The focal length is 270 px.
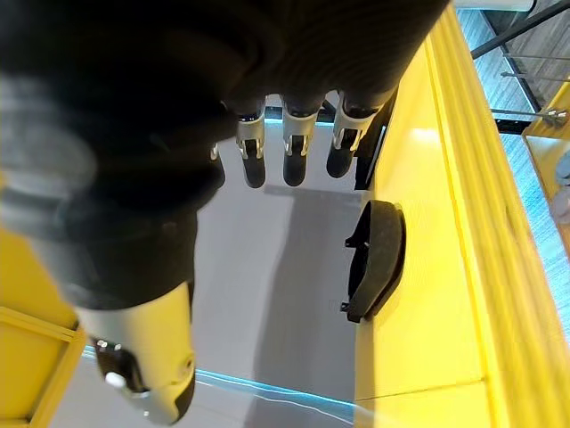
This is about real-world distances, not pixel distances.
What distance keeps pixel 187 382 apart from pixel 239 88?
0.097 m

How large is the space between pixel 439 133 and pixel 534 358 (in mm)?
231

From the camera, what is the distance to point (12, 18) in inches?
1.74

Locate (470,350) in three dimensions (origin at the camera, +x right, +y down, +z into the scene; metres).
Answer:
(0.143, 0.093, 0.196)

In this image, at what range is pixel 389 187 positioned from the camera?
0.519 metres

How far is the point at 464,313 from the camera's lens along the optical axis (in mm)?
210

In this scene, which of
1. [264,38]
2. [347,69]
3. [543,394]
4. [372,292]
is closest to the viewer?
[264,38]

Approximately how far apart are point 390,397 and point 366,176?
1.645 ft

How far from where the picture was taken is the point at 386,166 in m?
0.565

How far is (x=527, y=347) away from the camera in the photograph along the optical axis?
17.3 centimetres

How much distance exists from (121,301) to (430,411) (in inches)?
11.34

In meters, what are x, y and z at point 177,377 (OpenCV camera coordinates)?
(-0.032, 0.051, 0.089)

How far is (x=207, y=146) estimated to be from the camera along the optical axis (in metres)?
0.062

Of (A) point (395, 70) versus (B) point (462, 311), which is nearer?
(A) point (395, 70)

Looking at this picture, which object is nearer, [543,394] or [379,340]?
[543,394]

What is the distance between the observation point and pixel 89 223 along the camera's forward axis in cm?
5.3

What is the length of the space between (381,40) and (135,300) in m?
0.087

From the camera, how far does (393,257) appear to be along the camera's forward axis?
1.236 feet

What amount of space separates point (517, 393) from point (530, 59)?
1.410 metres

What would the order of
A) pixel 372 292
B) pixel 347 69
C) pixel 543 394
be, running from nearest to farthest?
pixel 347 69 → pixel 543 394 → pixel 372 292

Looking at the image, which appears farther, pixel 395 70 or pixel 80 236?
pixel 395 70

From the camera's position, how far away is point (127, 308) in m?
0.067

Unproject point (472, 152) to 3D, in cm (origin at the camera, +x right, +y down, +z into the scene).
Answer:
(19.0, -7.0, 25.9)
